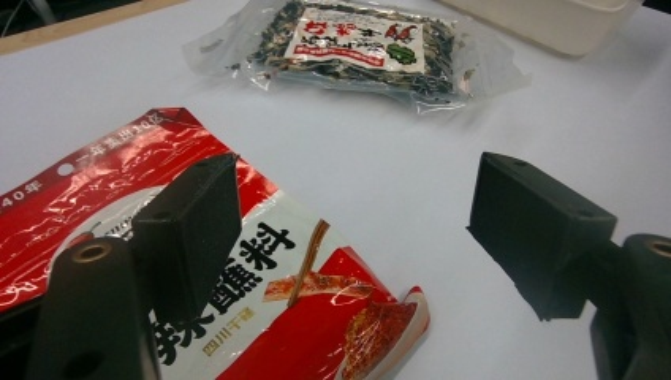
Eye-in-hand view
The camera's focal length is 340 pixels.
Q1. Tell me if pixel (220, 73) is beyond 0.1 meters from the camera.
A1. Yes.

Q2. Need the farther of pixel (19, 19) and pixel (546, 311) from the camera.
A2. pixel (19, 19)

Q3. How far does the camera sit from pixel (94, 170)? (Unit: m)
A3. 0.199

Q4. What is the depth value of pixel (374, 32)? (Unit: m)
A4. 0.323

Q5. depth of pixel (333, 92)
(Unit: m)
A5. 0.287

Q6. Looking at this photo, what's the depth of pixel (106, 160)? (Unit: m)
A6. 0.203

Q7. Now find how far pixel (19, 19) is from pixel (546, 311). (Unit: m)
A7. 2.073

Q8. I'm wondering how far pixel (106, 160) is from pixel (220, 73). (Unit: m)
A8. 0.111

